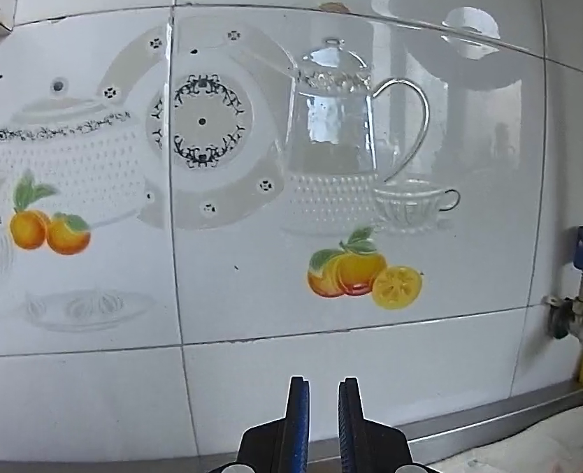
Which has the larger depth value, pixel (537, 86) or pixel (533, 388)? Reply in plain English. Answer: Of the two, pixel (537, 86) and pixel (533, 388), the farther is pixel (533, 388).
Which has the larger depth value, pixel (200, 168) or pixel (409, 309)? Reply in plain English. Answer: Of the two, pixel (200, 168) and pixel (409, 309), the farther is pixel (409, 309).
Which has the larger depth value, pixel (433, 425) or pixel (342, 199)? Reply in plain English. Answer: Of the two, pixel (433, 425) and pixel (342, 199), the farther is pixel (433, 425).
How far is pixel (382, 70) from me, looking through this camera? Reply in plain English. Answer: The z-distance from the camera to pixel (382, 70) is 31.0 cm.
